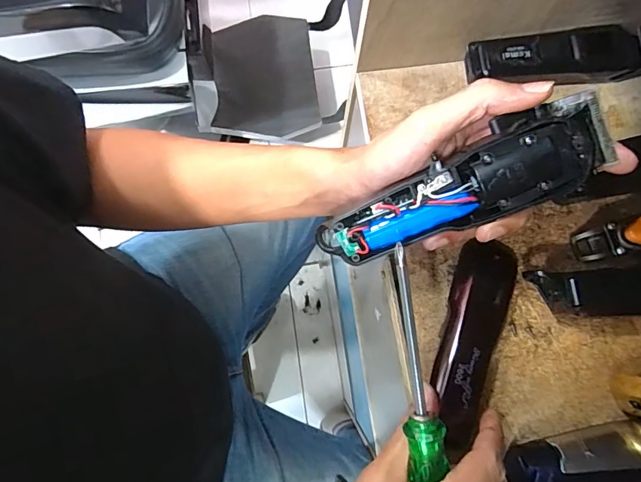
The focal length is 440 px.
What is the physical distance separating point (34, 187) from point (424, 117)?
25.6cm

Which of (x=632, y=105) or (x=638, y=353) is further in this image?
(x=632, y=105)

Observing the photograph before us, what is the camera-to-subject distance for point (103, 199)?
1.195ft

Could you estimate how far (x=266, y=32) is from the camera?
1.171m

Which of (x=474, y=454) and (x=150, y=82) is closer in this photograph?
(x=474, y=454)

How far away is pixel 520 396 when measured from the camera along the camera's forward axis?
0.308 metres

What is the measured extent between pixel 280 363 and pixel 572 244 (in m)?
0.945

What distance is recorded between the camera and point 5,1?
0.480 metres

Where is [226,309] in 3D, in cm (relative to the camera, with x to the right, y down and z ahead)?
(-13.0, 9.5, 59.8)

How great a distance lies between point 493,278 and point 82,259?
289 mm

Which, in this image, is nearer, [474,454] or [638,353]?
[474,454]

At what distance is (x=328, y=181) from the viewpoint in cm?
30.2

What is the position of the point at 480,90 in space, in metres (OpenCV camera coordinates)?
(0.087, -0.081, 0.236)

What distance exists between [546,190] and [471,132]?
5.7 centimetres

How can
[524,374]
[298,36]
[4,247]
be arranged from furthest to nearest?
[298,36]
[524,374]
[4,247]

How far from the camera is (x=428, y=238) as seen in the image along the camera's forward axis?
0.268 metres

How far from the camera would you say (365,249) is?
0.912ft

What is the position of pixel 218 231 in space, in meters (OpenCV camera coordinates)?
(-0.145, -0.013, 0.619)

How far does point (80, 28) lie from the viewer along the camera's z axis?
0.504 metres

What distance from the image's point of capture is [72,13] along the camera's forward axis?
484mm

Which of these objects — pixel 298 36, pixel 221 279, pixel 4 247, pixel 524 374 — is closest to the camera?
pixel 4 247

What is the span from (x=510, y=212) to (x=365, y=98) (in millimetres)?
157

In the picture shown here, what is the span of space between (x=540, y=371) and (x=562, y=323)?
0.040 meters
